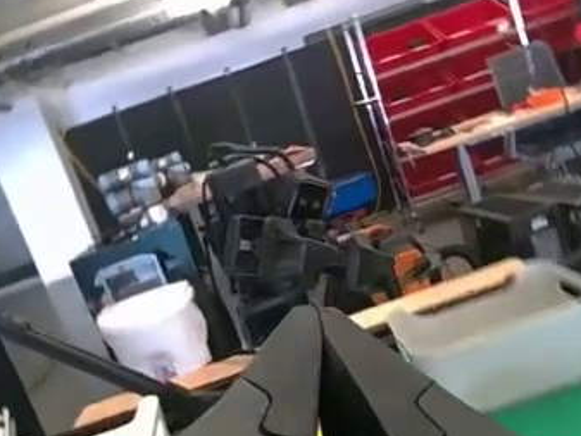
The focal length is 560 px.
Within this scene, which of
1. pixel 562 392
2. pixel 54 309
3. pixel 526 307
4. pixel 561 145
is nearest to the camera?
pixel 562 392

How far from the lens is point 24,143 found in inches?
172.96

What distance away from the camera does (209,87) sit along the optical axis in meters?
4.376

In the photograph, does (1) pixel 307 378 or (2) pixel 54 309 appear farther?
(2) pixel 54 309

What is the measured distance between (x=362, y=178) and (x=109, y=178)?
2013 millimetres

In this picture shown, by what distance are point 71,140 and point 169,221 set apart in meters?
1.809

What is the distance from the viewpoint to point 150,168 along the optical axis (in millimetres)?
3082

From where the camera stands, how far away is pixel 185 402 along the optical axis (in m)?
0.714

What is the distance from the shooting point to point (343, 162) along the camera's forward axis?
14.353 feet

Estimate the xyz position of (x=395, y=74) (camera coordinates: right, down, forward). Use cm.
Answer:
(80.3, -109.8, 437.0)

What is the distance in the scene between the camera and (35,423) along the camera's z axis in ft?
2.324

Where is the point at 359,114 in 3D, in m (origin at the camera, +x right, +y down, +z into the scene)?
(0.528, -0.798, 4.384)

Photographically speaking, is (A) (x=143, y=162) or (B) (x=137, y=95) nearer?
(A) (x=143, y=162)

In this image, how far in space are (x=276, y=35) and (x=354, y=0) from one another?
0.665 meters

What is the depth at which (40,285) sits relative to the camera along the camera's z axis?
437.6 centimetres

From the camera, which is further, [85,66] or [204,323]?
[85,66]

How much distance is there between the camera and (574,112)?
354.9 centimetres

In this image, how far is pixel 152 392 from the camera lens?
70.2 centimetres

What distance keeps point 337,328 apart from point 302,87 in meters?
4.406

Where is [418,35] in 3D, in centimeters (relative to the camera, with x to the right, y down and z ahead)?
(97.8, -140.8, 439.3)

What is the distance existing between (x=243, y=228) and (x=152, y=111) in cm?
407.5

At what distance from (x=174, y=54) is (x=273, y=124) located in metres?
0.964

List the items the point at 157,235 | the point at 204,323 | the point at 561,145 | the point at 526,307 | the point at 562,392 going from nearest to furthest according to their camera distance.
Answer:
the point at 562,392, the point at 526,307, the point at 204,323, the point at 157,235, the point at 561,145
